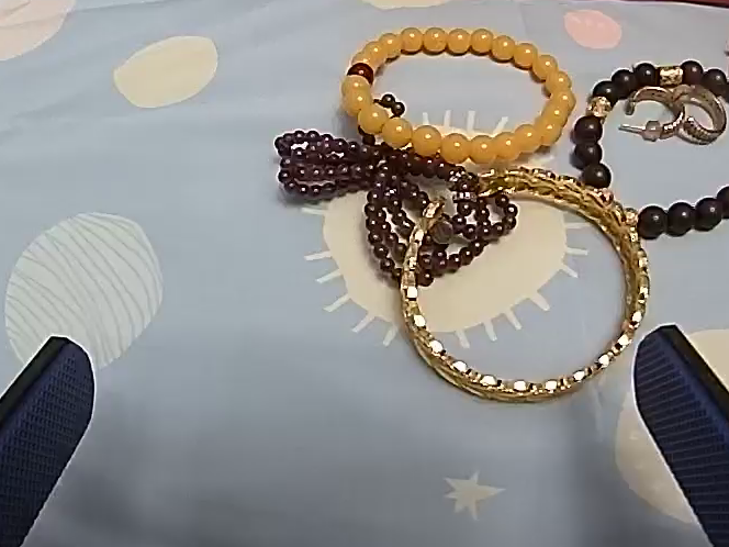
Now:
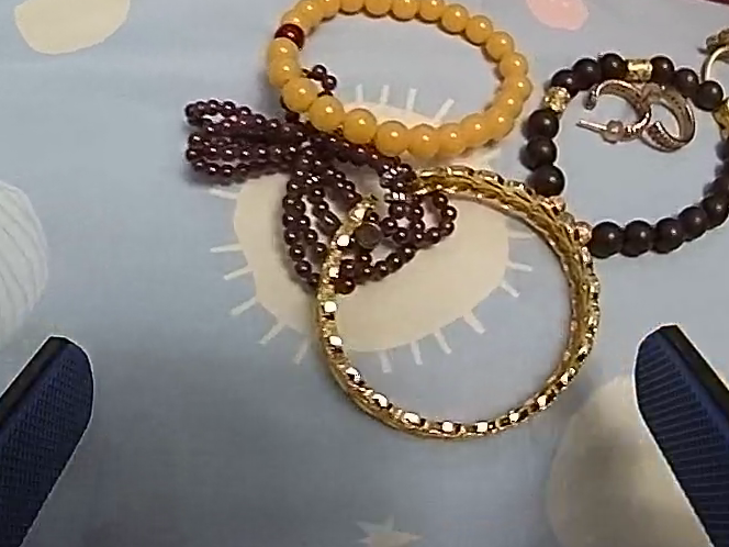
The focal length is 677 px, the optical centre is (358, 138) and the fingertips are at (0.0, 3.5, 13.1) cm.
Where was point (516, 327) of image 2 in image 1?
[577, 302]
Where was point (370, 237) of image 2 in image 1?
[443, 234]
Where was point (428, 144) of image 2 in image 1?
[487, 151]
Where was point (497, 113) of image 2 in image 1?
[546, 123]
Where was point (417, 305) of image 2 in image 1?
[489, 290]
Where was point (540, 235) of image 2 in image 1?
[593, 223]
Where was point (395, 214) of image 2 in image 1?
[463, 212]
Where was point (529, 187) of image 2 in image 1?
[579, 181]
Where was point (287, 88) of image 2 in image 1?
[361, 115]
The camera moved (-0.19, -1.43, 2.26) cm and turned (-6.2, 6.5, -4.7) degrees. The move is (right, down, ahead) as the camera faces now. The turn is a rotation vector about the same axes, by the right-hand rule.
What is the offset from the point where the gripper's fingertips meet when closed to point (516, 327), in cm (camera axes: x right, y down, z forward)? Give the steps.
In image 1: (577, 302)
Lens distortion: noticeable, but triangulation still works here
Without the rotation = (577, 302) rotated by (6.2, -6.5, 4.7) degrees = (481, 236)
Parallax in y = 236 - 327 = -91 px
Pixels from centre = 236 - 138 = 98 px
Depth = (focal length * move down - pixels from centre * move ahead) / parallax = (677 * (-1.43) - 98 * 2.26) / (-91) = (-968.11 - 221.48) / (-91) = -1189.59 / (-91) = 13.1 cm
Right of the camera ≈ 3.2 cm
Down from the camera ≈ 3.8 cm
From the fingertips = (right, down, depth) - fingertips = (3.2, 3.8, 13.1) - (0.0, 3.5, 13.1) = (3.2, 0.3, 0.0) cm
Would the fingertips close on that exact spot? maybe
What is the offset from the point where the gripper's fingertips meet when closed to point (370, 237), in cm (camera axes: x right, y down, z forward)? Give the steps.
In image 1: (443, 234)
Lens distortion: small
Without the rotation = (443, 234) rotated by (6.2, -6.5, 4.7) degrees = (360, 163)
Parallax in y = 163 - 237 = -74 px
Pixels from centre = 163 - 138 = 25 px
Depth = (focal length * move down - pixels from centre * move ahead) / parallax = (677 * (-1.43) - 25 * 2.26) / (-74) = (-968.11 - 56.5) / (-74) = -1024.61 / (-74) = 13.8 cm
Right of the camera = (x - centre x) * depth / focal length = (370 - 358) * 13.8 / 677 = 0.2 cm
Down from the camera = (y - centre y) * depth / focal length = (237 - 138) * 13.8 / 677 = 2.0 cm
From the fingertips = (right, down, depth) - fingertips = (0.2, 2.0, 13.8) - (0.0, 3.5, 13.1) = (0.2, -1.5, 0.7) cm
Would the fingertips close on that exact spot? maybe
